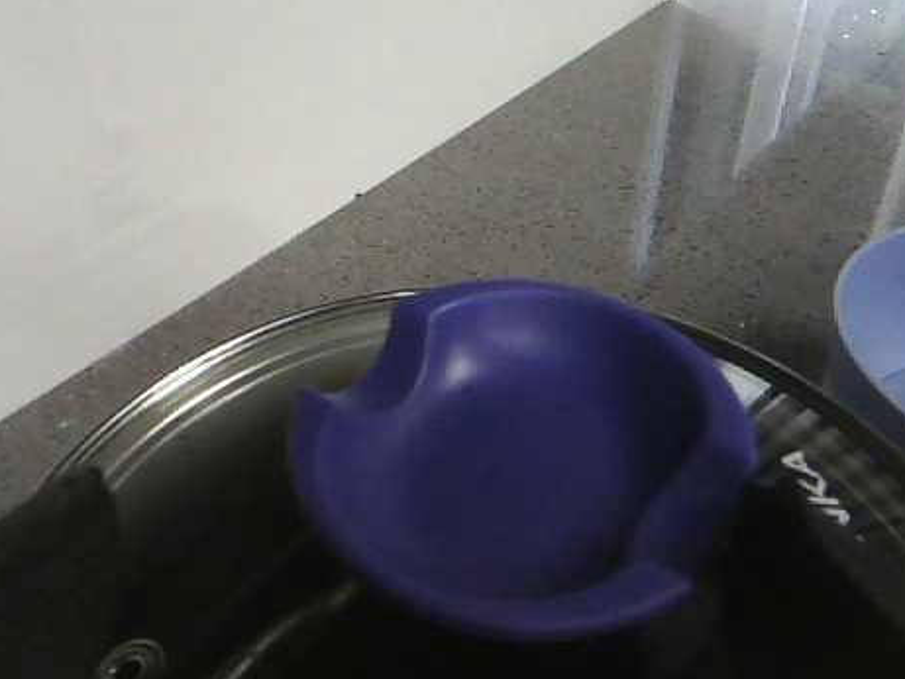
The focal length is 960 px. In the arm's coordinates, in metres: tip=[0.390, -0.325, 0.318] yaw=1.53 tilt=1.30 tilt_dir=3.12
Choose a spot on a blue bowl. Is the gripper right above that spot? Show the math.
Blue bowl: at (532, 468)
Where the gripper would land: (428, 559)
Error right in the picture ≈ 0.014 m
Error up in the picture ≈ 0.017 m
Picture right, in the arm's axes = (cos(yaw), sin(yaw)) = (cos(1.53), sin(1.53)) = (0.041, 0.999)
Picture up, in the arm's axes = (-sin(yaw), cos(yaw)) = (-0.999, 0.041)
Move = error right × picture right + error up × picture up = 0.014 × (0.041, 0.999) + 0.017 × (-0.999, 0.041) = (-0.016, 0.015) m
New position = tip + move = (0.390, -0.325) + (-0.016, 0.015) = (0.374, -0.310) m
Length of the move = √((-0.016)² + 0.015²) = 0.022 m
Lined up (within 0.02 m)? 0.022 ≥ 0.02, so no
